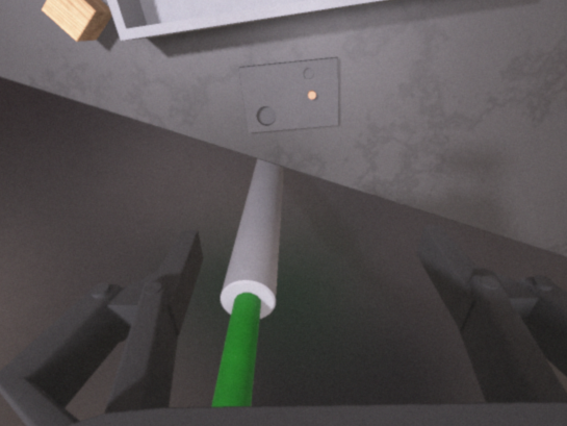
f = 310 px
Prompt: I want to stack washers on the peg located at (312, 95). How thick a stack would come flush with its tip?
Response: approx. 8 millimetres

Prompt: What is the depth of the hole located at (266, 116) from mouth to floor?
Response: approx. 8 millimetres

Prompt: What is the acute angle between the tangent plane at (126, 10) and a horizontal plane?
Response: approx. 90 deg

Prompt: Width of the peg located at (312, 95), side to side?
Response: approx. 8 millimetres

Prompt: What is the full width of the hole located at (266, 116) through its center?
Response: approx. 23 millimetres

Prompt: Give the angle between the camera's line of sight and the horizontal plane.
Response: approx. 59 deg

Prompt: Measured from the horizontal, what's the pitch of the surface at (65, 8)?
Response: approx. 0 deg

